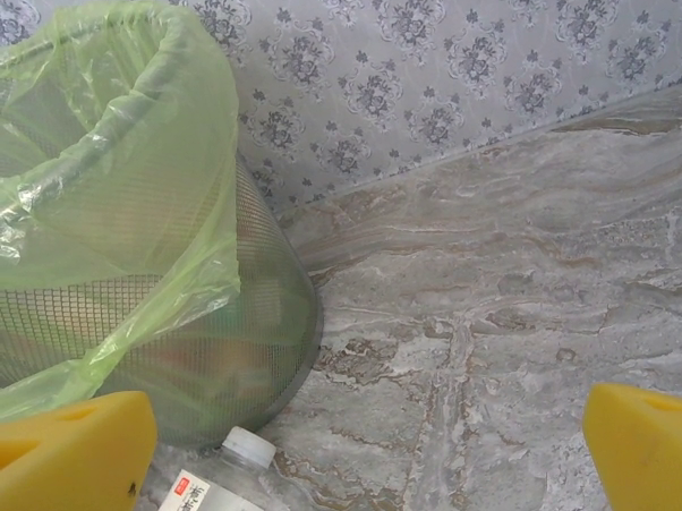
As seen in the picture, which way should the gripper move horizontally to make room between itself and the bin at [113, 195]?
Options: left | right
right
is the white-capped bottle farther than 50 cm from the gripper fingertips, measured straight-line?
Options: No | Yes
No
Is the white-capped bottle farther from the camera than the bin at [113, 195]? Answer farther if so, closer if not.
Options: farther | closer
farther
If the robot picked up the bin at [113, 195] and carried it over to the white-capped bottle, would it move up or down in the image?
Options: up | down
down
